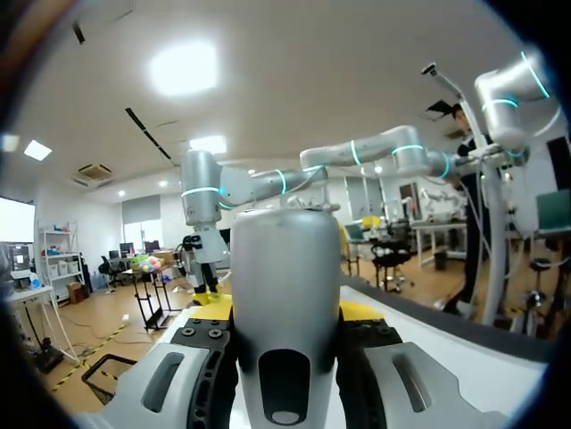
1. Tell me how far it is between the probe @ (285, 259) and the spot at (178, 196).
About 521 centimeters.
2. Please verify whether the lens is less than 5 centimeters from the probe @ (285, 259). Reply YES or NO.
NO.
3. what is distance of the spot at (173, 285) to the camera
About 362 centimeters.
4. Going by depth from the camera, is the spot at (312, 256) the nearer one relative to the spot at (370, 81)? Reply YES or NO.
YES.
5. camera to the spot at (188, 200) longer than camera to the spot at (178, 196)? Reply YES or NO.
NO.
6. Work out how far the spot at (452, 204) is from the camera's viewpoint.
About 263 centimeters.
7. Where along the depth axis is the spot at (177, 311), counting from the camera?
About 214 centimeters.
